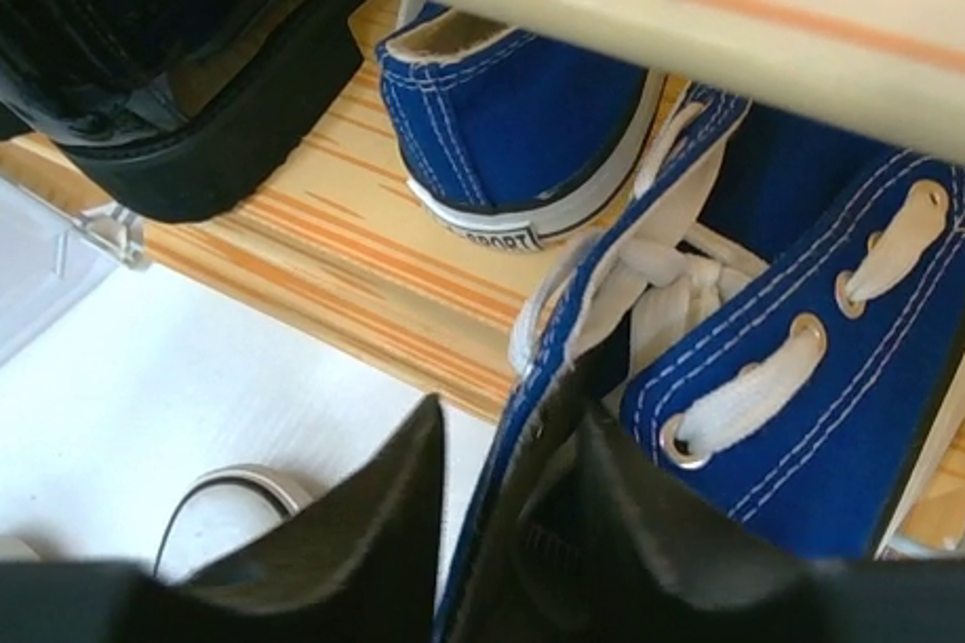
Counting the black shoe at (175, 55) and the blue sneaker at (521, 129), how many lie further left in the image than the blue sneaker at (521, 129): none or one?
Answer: One
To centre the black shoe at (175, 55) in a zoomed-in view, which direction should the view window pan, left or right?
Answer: Left
